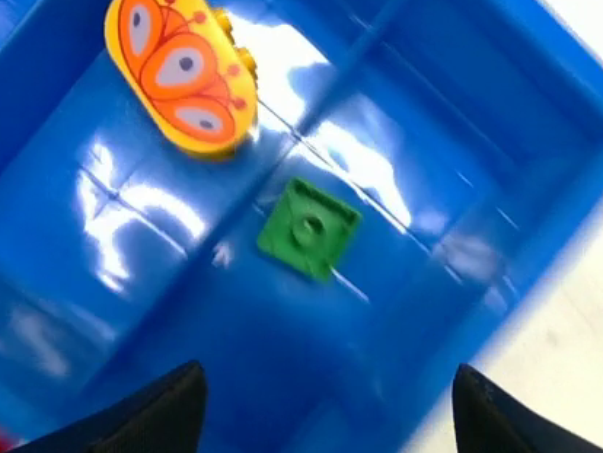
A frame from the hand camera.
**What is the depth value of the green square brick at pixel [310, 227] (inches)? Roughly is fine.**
The depth is 9 in.

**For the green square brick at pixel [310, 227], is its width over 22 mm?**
Yes.

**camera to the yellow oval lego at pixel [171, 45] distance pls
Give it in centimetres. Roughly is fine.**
I'd estimate 20 cm.

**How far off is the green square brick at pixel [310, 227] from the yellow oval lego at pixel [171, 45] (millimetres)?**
My estimate is 82 mm.

